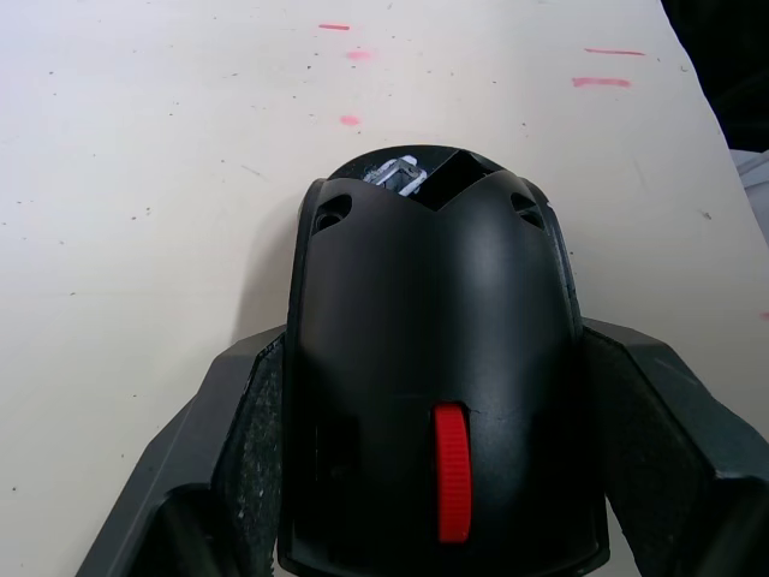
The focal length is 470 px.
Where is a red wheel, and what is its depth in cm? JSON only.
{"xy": [451, 488], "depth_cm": 6.7}
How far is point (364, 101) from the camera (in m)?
0.16
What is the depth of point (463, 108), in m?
0.16
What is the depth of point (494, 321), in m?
0.08
